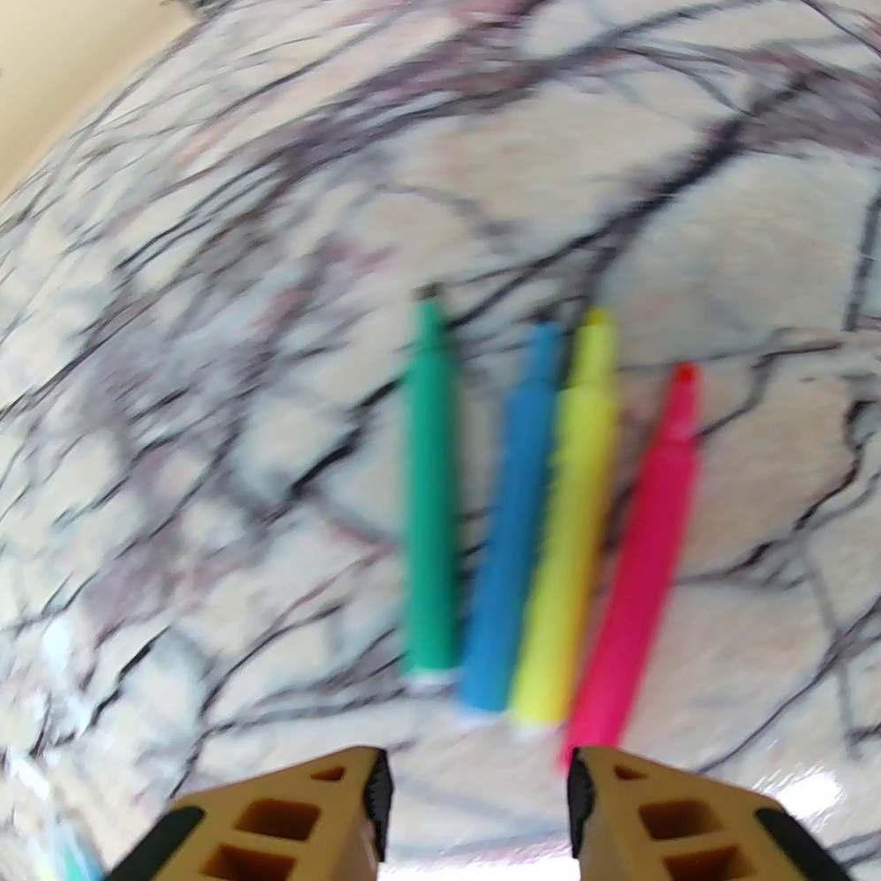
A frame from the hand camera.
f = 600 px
The estimated length of the blue pen at x=529, y=414 is 4.4 inches.
Measured from the camera, the pink pen at x=664, y=489 is 5.9 inches away.
Measured across, the blue pen at x=529, y=414 comes to 0.5 inches.
Edge to edge, the yellow pen at x=588, y=404 spans 0.6 inches.
The segment joining the yellow pen at x=588, y=404 and the pink pen at x=664, y=489 has a length of 1.2 inches.
From the blue pen at x=529, y=414 to the green pen at x=430, y=544 it is 1.8 inches.
